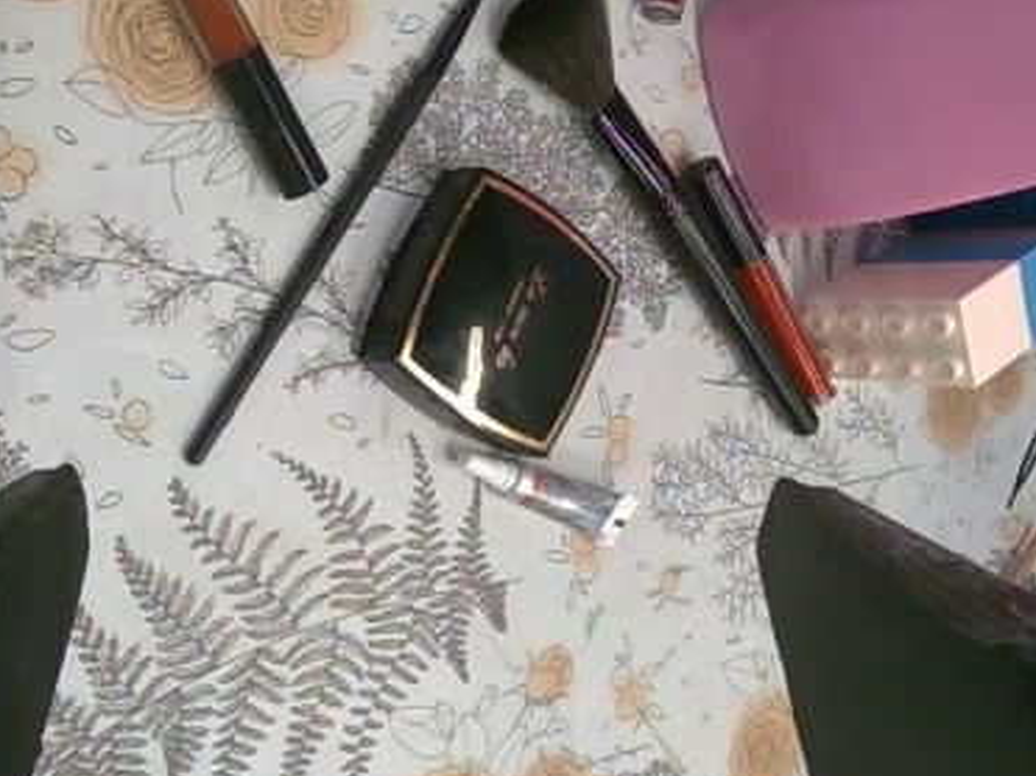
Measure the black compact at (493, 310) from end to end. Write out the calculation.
True size ≈ 6.8 cm
Edge pixels: (438, 420), (546, 206)
Size in pixels = sqrt((546 - 438)^2 + (420 - 206)^2) = 240 px
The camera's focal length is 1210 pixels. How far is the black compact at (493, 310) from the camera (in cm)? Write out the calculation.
Depth = focal length * true size / size in pixels = 1210 * 6.8 / 240 = 34.3 cm
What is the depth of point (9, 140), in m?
0.27
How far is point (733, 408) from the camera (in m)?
0.42
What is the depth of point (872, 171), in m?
0.38
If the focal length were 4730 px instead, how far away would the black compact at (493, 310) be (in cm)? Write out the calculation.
Depth = focal length * true size / size in pixels = 4730 * 6.8 / 240 = 134.0 cm
